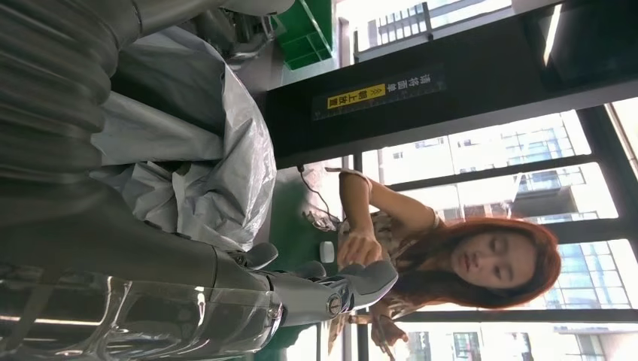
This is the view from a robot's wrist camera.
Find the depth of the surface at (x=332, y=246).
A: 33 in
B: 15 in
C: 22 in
A
